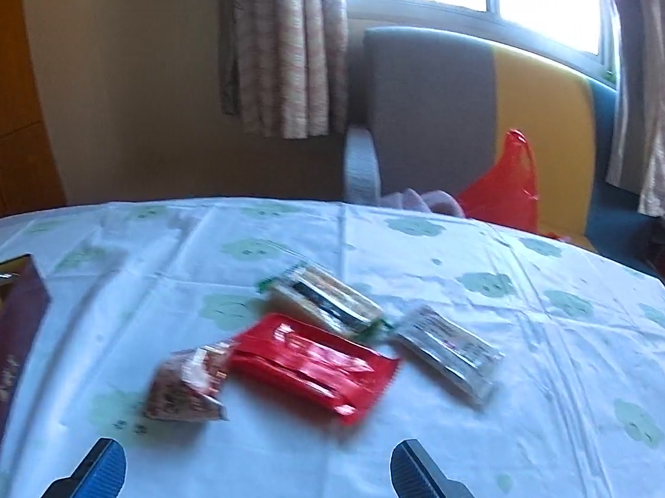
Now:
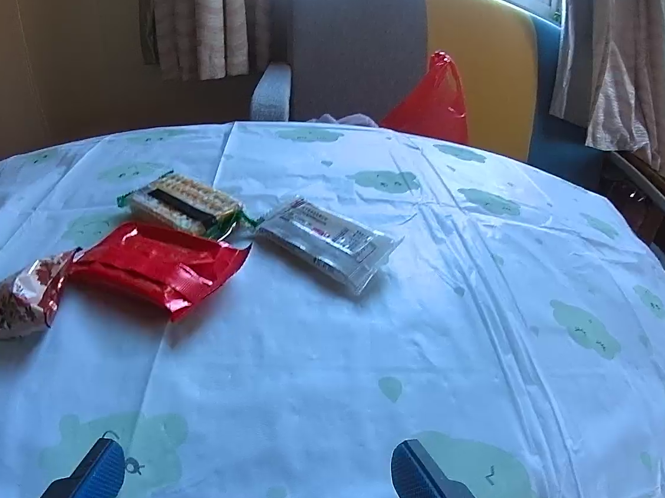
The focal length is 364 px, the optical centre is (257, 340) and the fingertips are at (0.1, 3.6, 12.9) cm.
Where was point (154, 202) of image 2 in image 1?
[299, 297]
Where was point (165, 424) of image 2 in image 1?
out of view
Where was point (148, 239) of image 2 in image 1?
[302, 338]
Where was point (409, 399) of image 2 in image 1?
[516, 491]
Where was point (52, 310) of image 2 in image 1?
[217, 399]
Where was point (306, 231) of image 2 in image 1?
[437, 342]
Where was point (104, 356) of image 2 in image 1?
[275, 448]
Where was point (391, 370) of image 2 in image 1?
[504, 468]
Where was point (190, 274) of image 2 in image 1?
[351, 380]
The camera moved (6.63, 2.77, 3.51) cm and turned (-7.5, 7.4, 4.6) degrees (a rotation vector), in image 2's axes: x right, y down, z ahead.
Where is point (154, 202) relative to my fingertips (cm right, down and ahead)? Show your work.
In image 1: (299, 297)
Lens distortion: too large to triangulate
Estimated depth ≈ 23.6 cm
Right of the camera ≈ -7.3 cm
Down from the camera ≈ -9.7 cm
Offset = (right, down, depth) - fingertips = (-7.3, -9.7, 23.6) - (0.1, 3.6, 12.9) = (-7.4, -13.3, 10.7) cm
Would the fingertips close on that exact spot? no
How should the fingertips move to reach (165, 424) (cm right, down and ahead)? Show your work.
In image 1: out of view, so can't triangulate
Estimated depth ≈ 14.5 cm
Right of the camera ≈ -3.8 cm
Down from the camera ≈ 3.5 cm
Offset = (right, down, depth) - fingertips = (-3.8, 3.5, 14.5) - (0.1, 3.6, 12.9) = (-3.9, -0.1, 1.6) cm
Would the fingertips close on that exact spot? no
